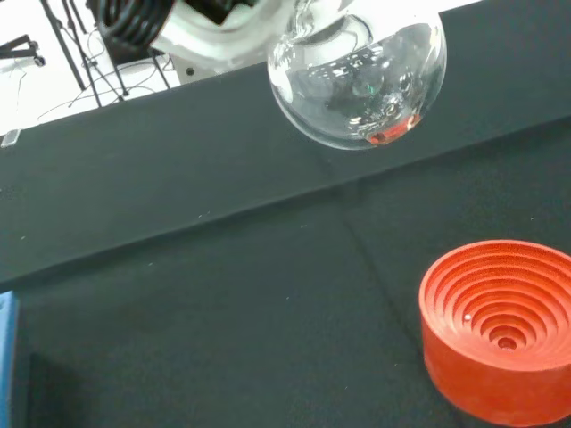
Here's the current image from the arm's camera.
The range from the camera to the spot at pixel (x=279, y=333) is 0.377 meters.
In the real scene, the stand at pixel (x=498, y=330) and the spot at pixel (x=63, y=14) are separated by 3.099 meters, point to point.
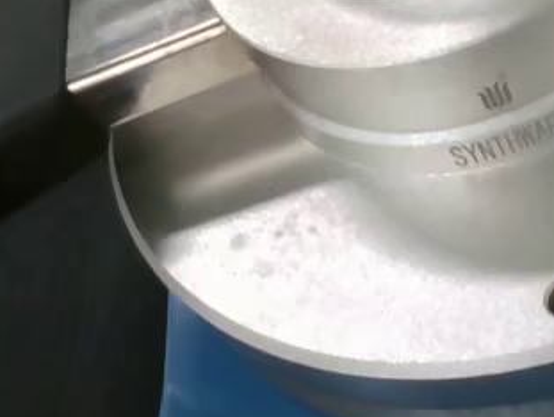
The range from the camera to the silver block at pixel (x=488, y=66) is 0.149 meters.
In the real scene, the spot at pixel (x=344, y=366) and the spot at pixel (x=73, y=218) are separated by 0.191 meters, point to point.
